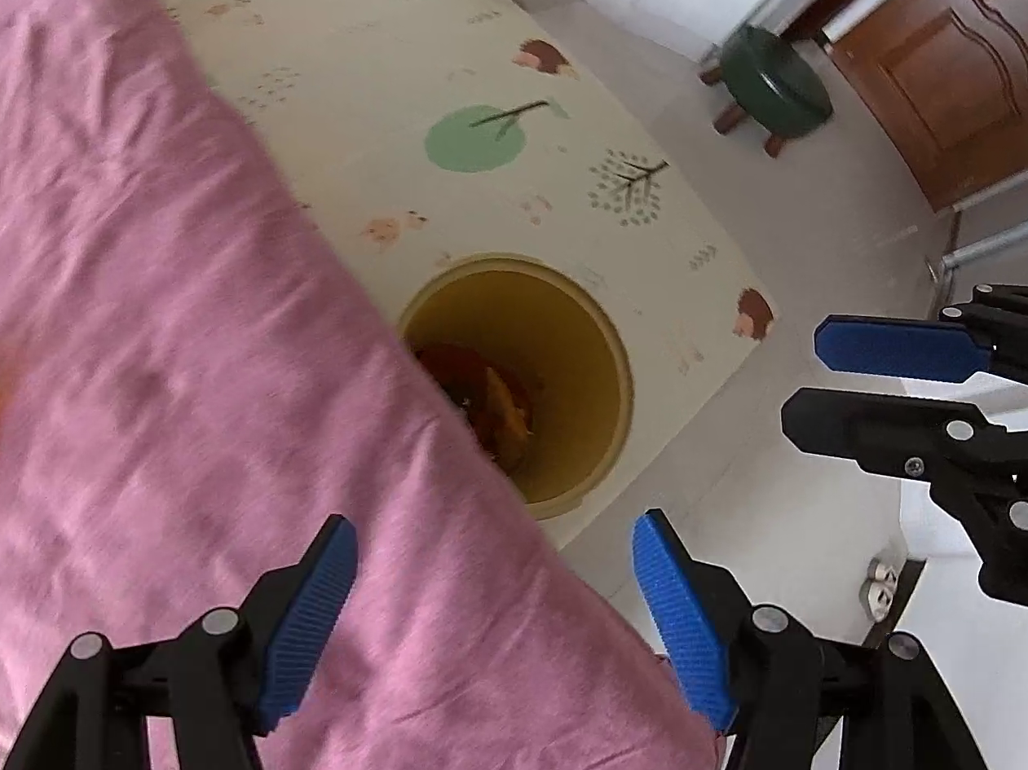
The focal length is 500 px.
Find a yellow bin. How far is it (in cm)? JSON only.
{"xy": [598, 372], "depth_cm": 61.3}
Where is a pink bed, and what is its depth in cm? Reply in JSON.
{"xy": [126, 339], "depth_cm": 21.0}
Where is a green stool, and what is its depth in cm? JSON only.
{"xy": [775, 88], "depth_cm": 89.6}
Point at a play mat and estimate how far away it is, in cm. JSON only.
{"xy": [411, 55], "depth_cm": 87.6}
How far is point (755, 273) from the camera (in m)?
1.04
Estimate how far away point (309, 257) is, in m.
0.26
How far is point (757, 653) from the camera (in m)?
0.07
